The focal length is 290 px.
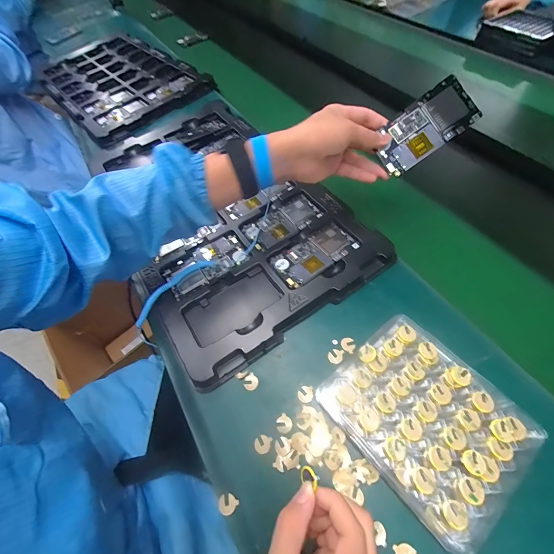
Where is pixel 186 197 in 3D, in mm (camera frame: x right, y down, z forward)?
(-107, -94, 339)

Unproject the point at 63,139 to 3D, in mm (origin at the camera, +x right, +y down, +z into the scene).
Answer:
(-656, -421, 880)

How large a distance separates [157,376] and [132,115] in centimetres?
63.8

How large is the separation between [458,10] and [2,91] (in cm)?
162.5

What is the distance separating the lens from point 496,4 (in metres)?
0.84

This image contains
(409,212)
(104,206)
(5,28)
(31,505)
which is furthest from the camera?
(5,28)

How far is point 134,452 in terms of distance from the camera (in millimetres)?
426

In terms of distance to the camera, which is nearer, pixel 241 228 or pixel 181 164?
pixel 181 164

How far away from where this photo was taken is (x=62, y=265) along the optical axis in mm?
281

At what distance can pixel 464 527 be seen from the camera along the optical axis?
0.24 m

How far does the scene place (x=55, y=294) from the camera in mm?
286

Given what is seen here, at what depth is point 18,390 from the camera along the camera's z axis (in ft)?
0.84

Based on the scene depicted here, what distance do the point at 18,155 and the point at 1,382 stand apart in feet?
3.00

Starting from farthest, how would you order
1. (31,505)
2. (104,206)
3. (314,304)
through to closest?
1. (314,304)
2. (104,206)
3. (31,505)

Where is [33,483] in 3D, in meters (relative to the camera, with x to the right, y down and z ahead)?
(-0.186, 0.158, 0.220)

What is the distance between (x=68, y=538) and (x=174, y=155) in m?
0.37

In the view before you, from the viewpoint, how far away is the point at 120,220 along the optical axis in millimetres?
326

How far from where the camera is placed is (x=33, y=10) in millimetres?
1453

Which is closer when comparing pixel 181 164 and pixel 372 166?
pixel 181 164

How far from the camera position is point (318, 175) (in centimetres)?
39.2

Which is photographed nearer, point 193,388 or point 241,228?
point 193,388

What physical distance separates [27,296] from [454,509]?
42.6 cm

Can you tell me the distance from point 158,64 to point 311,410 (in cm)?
104.2
